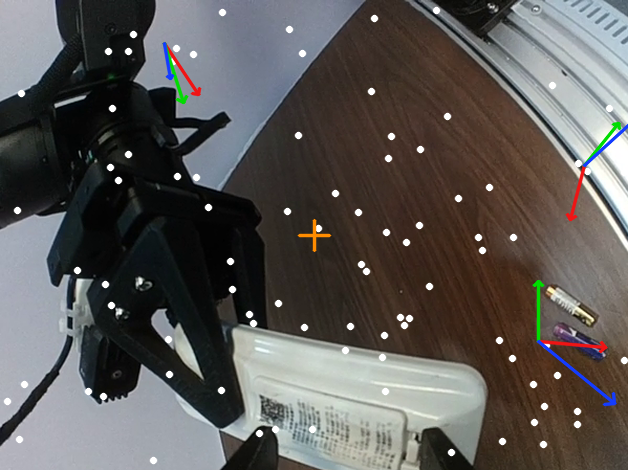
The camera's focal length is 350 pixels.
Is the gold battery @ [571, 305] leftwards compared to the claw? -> No
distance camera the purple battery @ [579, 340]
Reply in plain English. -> The purple battery @ [579, 340] sits about 8.2 inches away.
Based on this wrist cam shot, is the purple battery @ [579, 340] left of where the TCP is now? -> No
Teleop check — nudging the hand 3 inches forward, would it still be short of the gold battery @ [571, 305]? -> Yes
